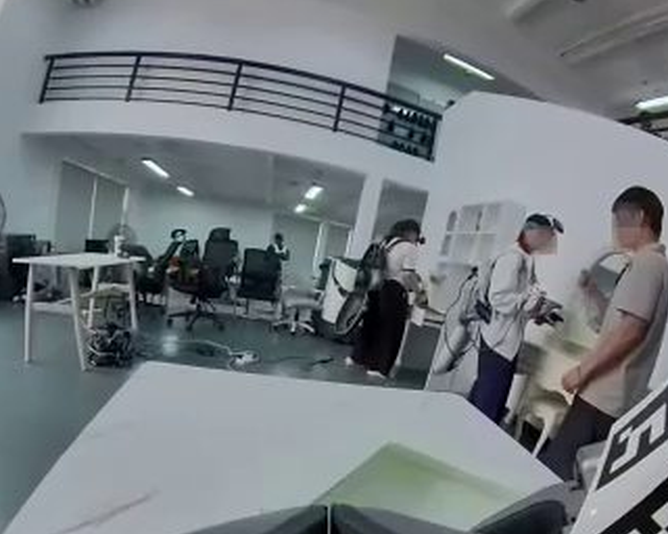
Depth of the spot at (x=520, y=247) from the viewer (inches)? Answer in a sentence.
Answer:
In camera coordinates, the spot at (x=520, y=247) has a depth of 83.7 inches.
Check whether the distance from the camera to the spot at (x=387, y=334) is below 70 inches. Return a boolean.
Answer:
false
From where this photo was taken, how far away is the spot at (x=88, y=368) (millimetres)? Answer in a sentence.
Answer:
The spot at (x=88, y=368) appears at a camera distance of 2156 millimetres.
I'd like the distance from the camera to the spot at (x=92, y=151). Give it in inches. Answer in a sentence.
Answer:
The depth of the spot at (x=92, y=151) is 226.5 inches.
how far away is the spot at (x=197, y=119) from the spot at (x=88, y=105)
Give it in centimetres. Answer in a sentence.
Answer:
Between the spot at (x=88, y=105) and the spot at (x=197, y=119), the distance is 199.9 centimetres.
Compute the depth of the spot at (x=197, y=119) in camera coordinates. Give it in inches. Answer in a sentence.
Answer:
The distance between the lens and the spot at (x=197, y=119) is 194.9 inches.
